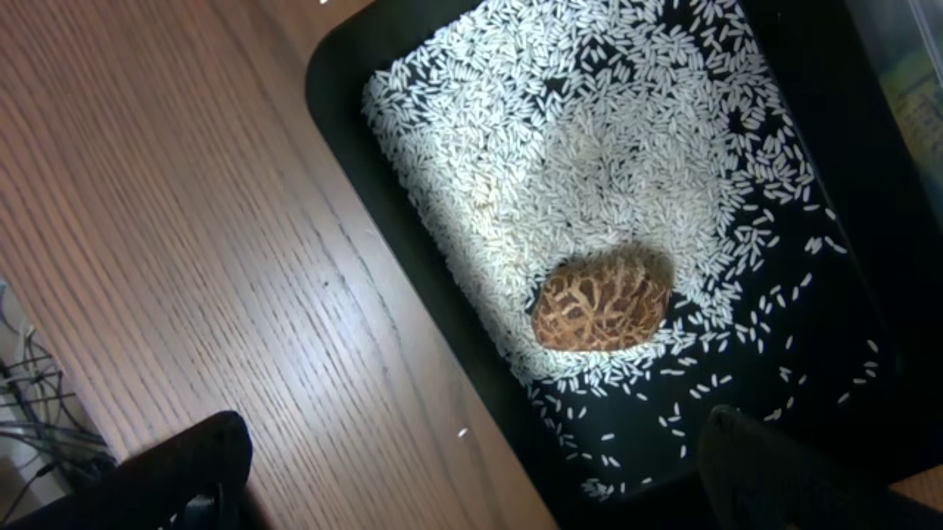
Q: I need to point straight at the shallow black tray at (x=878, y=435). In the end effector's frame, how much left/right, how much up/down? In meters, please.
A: Right: 0.191 meters, then down: 0.098 meters
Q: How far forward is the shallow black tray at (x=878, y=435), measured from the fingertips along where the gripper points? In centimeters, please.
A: About 9.5 centimeters
